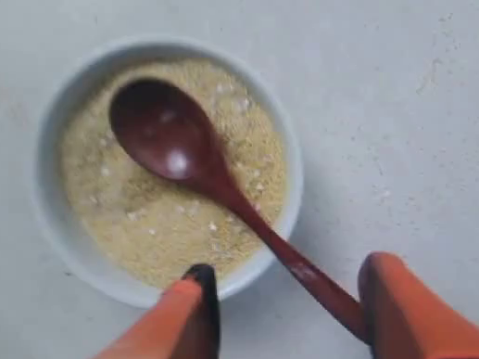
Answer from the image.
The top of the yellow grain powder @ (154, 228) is fifty millimetres above the table.
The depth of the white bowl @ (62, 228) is two hundred eighteen millimetres.
